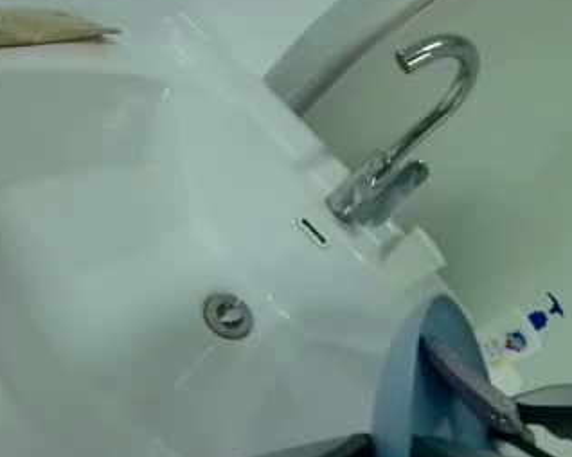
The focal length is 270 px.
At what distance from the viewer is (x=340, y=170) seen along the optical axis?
0.434 metres

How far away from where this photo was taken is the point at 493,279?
1.555 ft

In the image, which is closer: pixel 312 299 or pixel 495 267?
pixel 312 299

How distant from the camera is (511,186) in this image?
1.436ft

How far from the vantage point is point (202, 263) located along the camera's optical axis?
0.379 m

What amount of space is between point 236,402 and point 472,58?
0.437m

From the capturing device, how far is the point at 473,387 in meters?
0.105

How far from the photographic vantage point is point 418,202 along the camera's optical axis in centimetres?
53.5

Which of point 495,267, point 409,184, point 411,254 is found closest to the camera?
point 409,184

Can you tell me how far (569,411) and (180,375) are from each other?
0.347m

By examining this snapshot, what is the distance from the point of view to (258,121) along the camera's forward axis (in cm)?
44.2

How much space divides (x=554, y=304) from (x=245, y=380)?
473mm

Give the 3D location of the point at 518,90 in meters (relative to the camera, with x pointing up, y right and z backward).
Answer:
(0.313, 0.420, -0.407)

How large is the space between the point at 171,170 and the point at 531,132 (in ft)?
2.089

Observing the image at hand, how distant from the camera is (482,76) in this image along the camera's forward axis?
0.439 m

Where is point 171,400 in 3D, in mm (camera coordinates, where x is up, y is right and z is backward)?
(-159, -126, -246)

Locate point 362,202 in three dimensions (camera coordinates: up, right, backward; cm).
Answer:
(3.2, 8.6, -31.4)

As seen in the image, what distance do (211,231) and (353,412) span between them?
316 millimetres

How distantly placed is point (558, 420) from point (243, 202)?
1.345ft

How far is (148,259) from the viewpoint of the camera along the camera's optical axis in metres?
0.338

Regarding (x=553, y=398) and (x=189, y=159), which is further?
(x=189, y=159)

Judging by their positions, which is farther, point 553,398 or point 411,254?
point 411,254

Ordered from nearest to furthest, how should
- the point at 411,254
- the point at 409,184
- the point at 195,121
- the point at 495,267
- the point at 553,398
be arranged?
the point at 553,398, the point at 409,184, the point at 411,254, the point at 195,121, the point at 495,267
